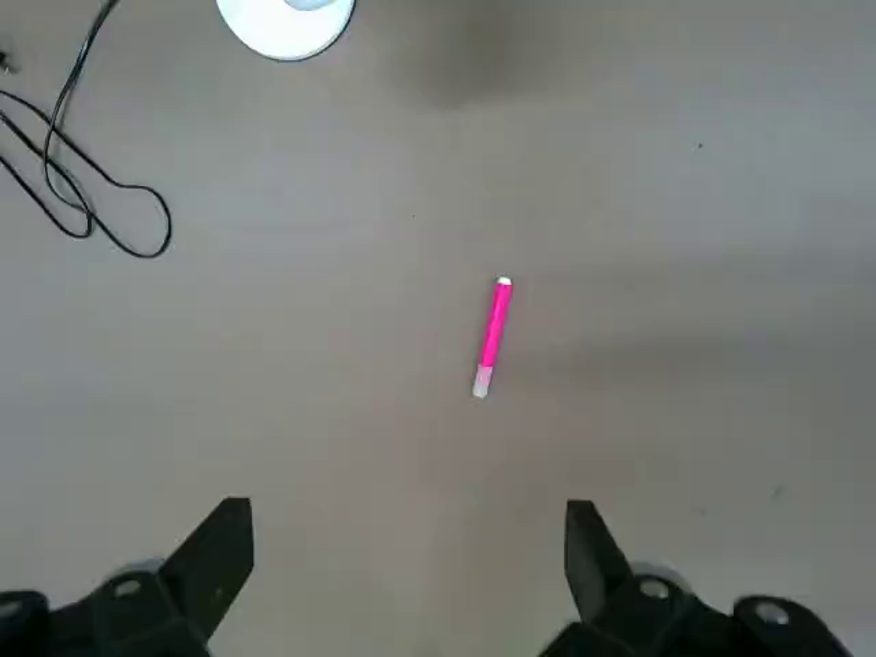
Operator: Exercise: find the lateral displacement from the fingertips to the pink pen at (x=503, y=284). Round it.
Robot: right 7 centimeters
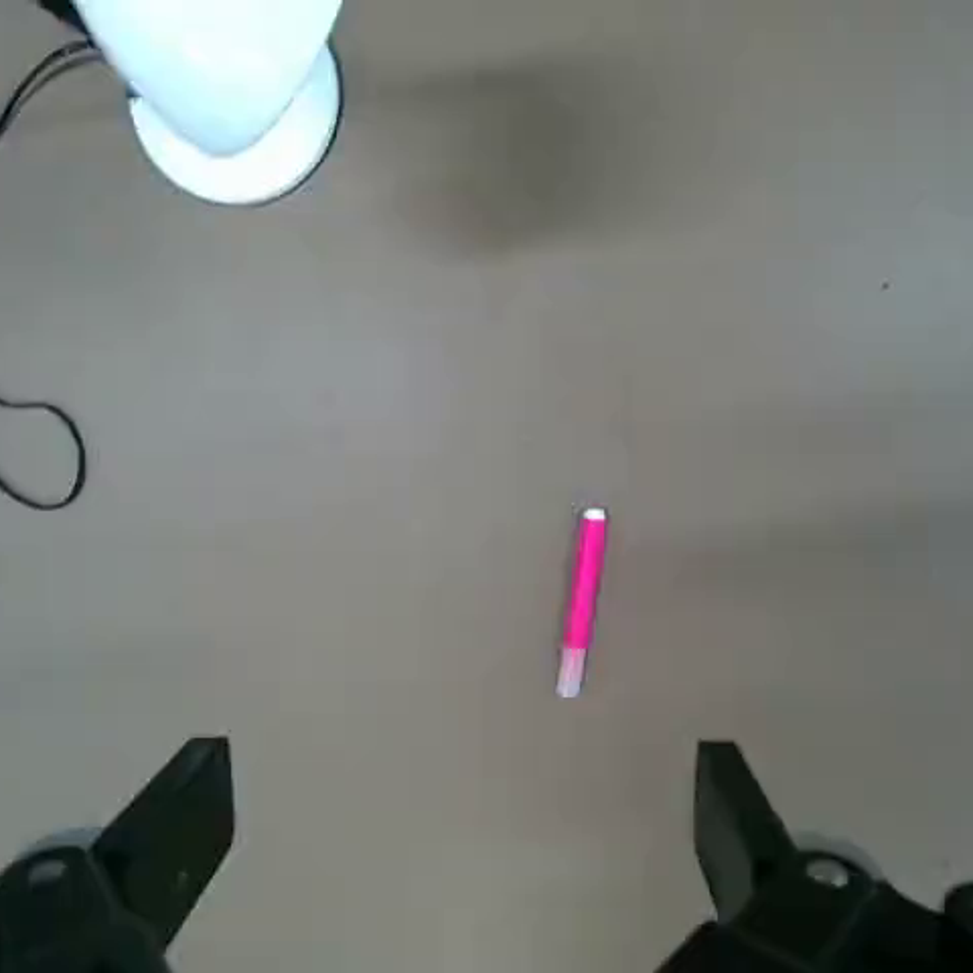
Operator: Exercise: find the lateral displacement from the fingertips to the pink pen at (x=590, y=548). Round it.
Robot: right 6 centimeters
